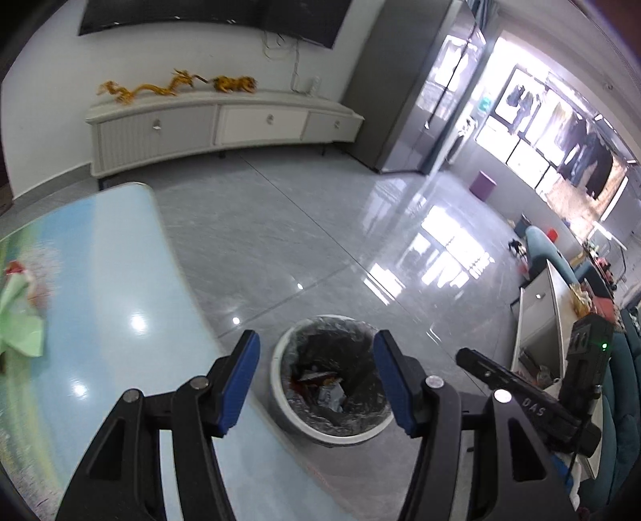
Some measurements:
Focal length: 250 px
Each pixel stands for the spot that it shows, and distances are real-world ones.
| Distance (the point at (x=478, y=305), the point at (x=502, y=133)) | 329.2 cm |
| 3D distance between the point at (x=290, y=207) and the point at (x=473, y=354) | 108.2 cm |
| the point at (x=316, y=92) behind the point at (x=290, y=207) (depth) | 36.3 cm |
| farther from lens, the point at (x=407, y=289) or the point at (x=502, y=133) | the point at (x=502, y=133) |
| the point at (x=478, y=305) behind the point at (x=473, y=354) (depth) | 98.9 cm |
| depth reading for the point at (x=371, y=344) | 44.9 cm |
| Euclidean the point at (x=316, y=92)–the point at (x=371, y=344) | 184.0 cm |
